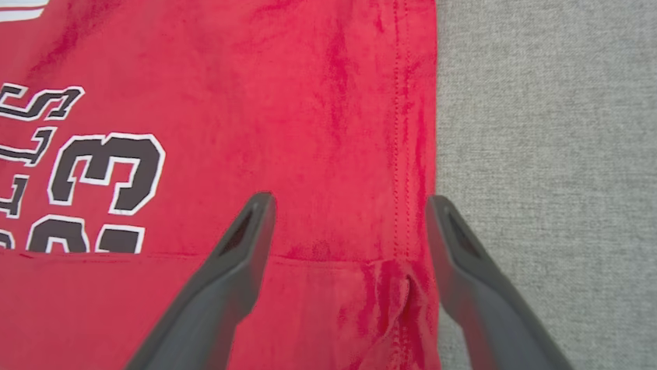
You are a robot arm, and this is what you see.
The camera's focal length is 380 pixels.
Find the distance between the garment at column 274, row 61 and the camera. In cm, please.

approx. 18.9 cm

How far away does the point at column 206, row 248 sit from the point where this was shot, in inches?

approx. 6.9 in

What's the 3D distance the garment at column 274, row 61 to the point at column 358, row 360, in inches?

approx. 5.5 in

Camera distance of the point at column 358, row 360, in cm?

approx. 13.7 cm

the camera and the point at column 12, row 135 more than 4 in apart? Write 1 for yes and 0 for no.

1

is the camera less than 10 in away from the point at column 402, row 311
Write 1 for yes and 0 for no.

1

